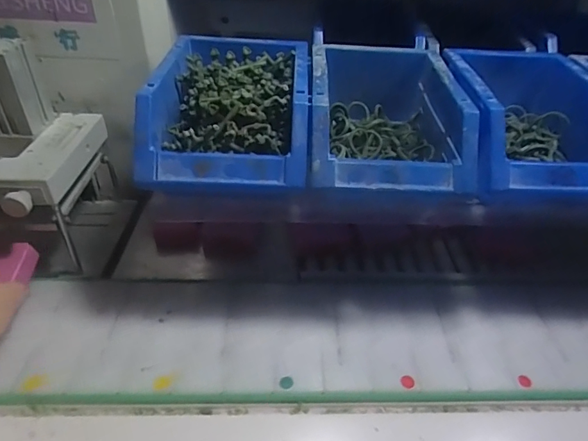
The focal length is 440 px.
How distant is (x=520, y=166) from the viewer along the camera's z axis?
327mm

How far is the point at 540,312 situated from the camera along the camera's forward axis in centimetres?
39.7

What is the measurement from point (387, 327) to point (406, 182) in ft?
0.454

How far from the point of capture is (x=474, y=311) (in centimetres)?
39.8

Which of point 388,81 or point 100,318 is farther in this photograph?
point 388,81

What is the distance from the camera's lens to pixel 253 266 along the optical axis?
0.451 m

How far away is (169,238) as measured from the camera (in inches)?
18.61

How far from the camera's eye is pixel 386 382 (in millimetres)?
343

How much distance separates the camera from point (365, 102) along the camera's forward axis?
1.459 feet

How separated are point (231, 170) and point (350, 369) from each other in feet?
0.601

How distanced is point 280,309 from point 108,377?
147 millimetres

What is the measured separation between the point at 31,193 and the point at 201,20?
0.346 m

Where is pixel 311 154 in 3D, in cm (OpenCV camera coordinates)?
(1.3, -4.8, 32.0)

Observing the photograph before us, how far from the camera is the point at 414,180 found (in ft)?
1.058

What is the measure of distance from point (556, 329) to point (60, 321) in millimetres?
429

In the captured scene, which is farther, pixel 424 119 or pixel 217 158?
pixel 424 119

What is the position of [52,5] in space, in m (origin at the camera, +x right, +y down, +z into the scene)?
(-0.226, -0.203, 0.426)

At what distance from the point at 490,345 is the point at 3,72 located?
0.478 m

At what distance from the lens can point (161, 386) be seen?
33.8 cm

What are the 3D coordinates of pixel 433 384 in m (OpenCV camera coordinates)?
(0.111, 0.130, 0.342)

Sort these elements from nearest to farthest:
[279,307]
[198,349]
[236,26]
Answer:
[198,349] → [279,307] → [236,26]

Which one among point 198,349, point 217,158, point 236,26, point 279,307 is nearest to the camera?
point 217,158

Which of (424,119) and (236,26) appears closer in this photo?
(424,119)
